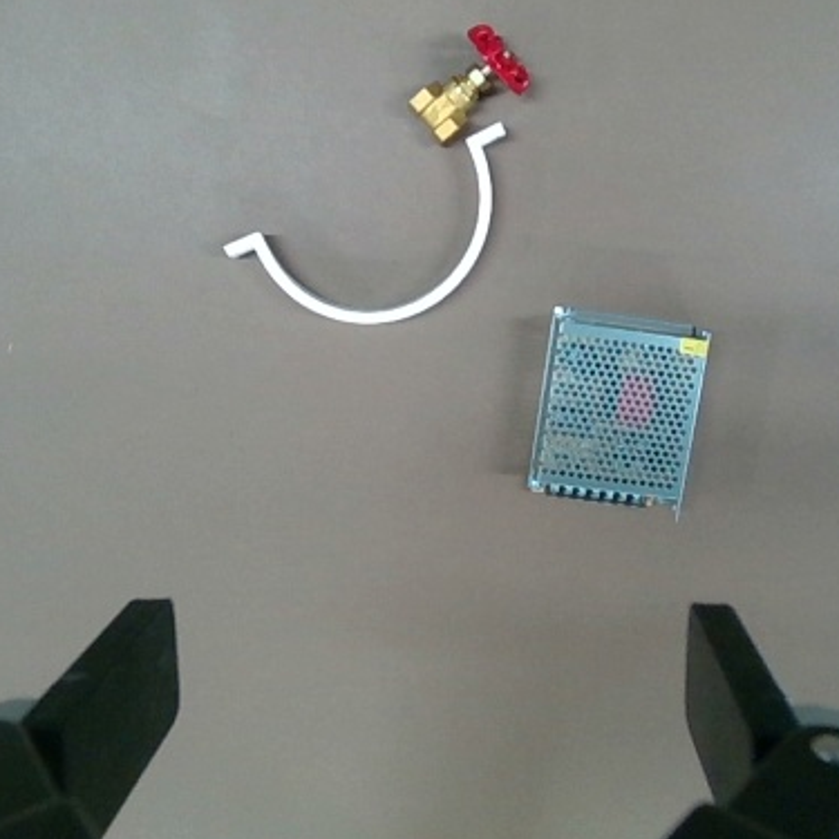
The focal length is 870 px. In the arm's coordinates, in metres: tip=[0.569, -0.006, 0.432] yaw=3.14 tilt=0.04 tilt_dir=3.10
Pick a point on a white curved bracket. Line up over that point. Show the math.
White curved bracket: at (251, 244)
Where the gripper would land: (448, 357)
Error right in the image ≈ -0.125 m
Error up in the image ≈ 0.079 m
Image right, in the arm's axes = (cos(yaw), sin(yaw)) = (cos(3.14), sin(3.14)) = (-1.000, 0.002)
Image up, in the arm's axes = (-sin(yaw), cos(yaw)) = (-0.002, -1.000)
Move = error right × image right + error up × image up = -0.125 × (-1.000, 0.002) + 0.079 × (-0.002, -1.000) = (0.125, -0.079) m
New position = tip + move = (0.569, -0.006) + (0.125, -0.079) = (0.694, -0.085) m
Length of the move = √(0.125² + (-0.079)²) = 0.148 m
Already lined up (within 0.02 m)? 0.148 ≥ 0.02, so no
